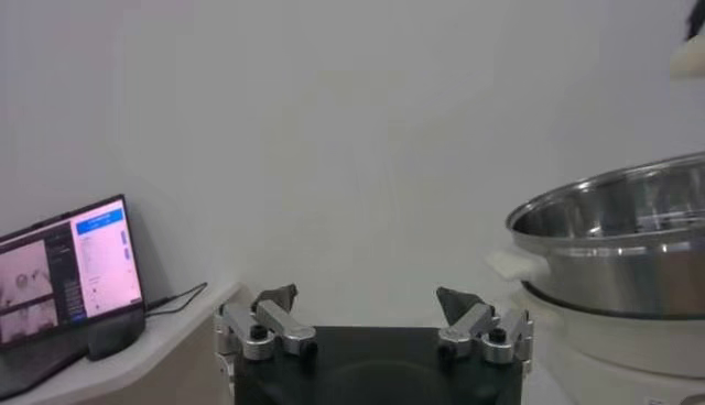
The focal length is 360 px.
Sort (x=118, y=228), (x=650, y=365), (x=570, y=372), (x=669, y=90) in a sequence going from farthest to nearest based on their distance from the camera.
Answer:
(x=118, y=228) > (x=669, y=90) > (x=570, y=372) > (x=650, y=365)

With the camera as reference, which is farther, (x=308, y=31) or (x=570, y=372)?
(x=308, y=31)

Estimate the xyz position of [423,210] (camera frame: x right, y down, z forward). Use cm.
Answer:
(13.8, 1.3, 72.2)

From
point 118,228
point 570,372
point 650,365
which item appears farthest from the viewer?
point 118,228

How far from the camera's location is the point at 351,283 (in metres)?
0.758

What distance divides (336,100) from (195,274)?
0.487 metres

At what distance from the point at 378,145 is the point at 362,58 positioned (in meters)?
0.170

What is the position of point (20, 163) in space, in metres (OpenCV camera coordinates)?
(-0.759, -0.092, 0.816)

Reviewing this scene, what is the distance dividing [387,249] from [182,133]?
1.622 ft

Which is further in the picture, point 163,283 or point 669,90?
point 163,283

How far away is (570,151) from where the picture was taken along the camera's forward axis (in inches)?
26.63

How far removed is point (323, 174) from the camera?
0.737m

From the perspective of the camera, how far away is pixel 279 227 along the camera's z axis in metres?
0.762

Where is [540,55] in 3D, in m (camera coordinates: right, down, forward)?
(0.342, -0.272, 0.659)

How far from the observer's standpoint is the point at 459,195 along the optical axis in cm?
71.0

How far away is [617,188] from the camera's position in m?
0.499

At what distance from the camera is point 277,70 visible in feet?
2.373

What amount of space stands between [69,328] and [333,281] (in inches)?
22.53

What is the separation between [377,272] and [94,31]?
0.785m

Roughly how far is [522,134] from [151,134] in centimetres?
75.9

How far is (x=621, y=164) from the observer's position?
670mm

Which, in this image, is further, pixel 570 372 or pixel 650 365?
pixel 570 372

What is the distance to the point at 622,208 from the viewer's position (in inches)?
19.43
